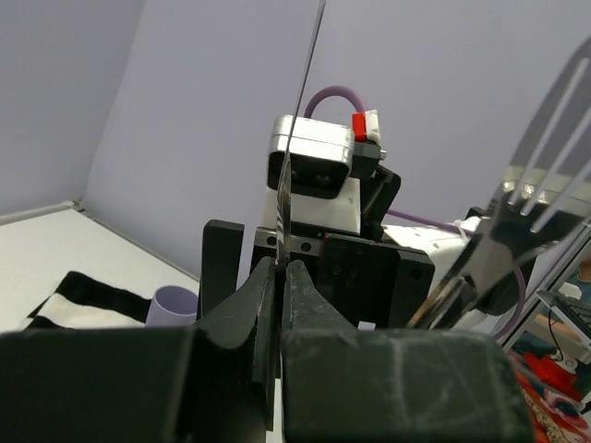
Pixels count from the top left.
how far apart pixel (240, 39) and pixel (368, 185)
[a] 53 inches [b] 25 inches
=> b
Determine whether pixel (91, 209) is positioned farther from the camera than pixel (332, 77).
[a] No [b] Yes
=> b
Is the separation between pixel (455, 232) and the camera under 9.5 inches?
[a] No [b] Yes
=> a
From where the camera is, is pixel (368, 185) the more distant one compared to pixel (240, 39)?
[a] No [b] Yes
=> a
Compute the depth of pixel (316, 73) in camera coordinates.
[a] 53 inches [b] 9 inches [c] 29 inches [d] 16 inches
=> c
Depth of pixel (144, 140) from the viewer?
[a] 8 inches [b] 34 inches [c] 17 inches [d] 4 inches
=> b
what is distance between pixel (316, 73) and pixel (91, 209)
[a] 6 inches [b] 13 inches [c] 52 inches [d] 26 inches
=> d
